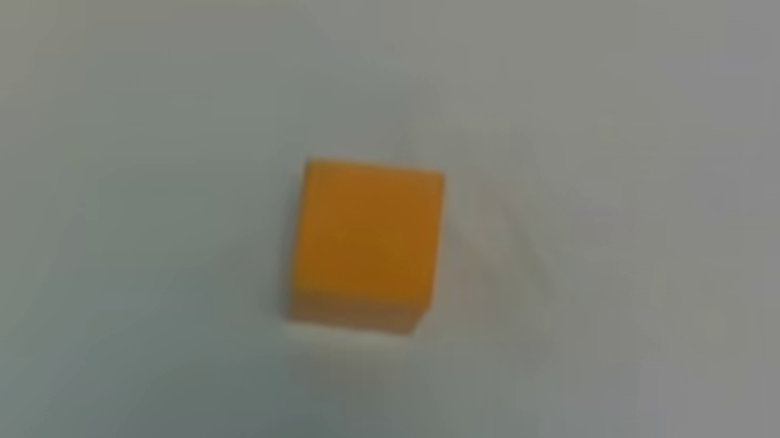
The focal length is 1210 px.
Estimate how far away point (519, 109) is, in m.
0.39
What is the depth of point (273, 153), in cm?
39.5
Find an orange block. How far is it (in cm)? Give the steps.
Position in the image: (371, 217)
Edges: (356, 326), (376, 167)
Size in pixels = sqrt((376 - 356)^2 + (326 - 167)^2) = 160 px
Actual size ≈ 4.8 cm
Distance from the camera = focal length * actual size / size in pixels = 1210 * 4.8 / 160 = 36.3 cm
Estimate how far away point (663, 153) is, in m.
0.39
